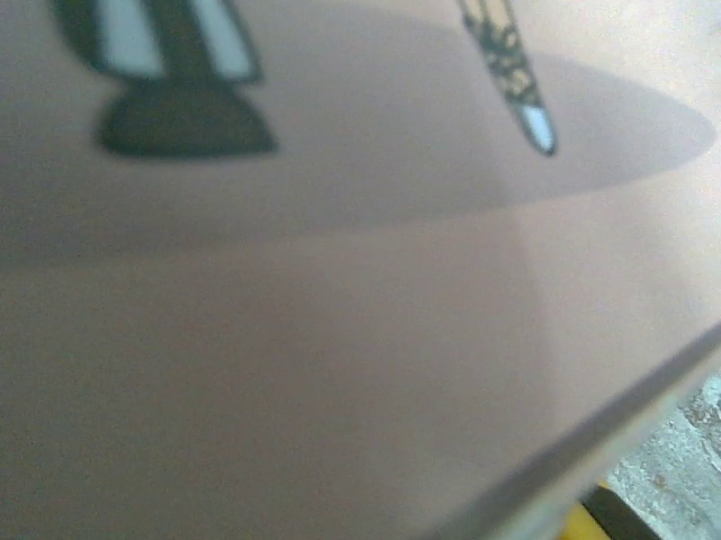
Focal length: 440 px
### Tell me the distance from the viewpoint to the spot at (642, 509). Measure in millimeters. Leave out the unit.
159

### Along the viewing direction, how far away is the spot at (622, 478) in millimeters? Leave out the unit.
158

### Estimate how far from the lens the spot at (665, 444) is. Measure in millimeters. Leave out the unit.
179

### Can you tell how far the spot at (696, 420) is from the camera in millimeters? Leave out the unit.
198

### how far away is the spot at (668, 435) from the camera in this shot
Measure in millimeters. Leave out the unit.
182

### please estimate depth for the spot at (699, 491)
Measure in millimeters. Leave out the unit.
182

